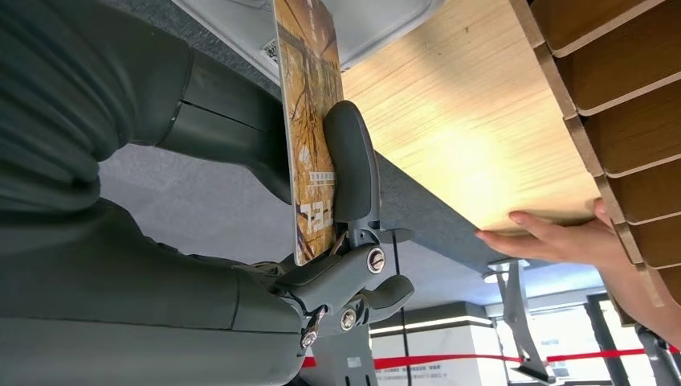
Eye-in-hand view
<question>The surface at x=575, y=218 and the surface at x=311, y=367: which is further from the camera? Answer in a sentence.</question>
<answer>Of the surface at x=575, y=218 and the surface at x=311, y=367, the more remote from the camera is the surface at x=311, y=367.</answer>
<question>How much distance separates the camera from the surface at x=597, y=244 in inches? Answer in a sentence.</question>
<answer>Along the camera's viewing axis, the surface at x=597, y=244 is 14.5 inches out.</answer>
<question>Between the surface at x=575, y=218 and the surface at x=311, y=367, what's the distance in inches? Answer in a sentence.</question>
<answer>A string stretched from the surface at x=575, y=218 to the surface at x=311, y=367 would measure 38.3 inches.</answer>
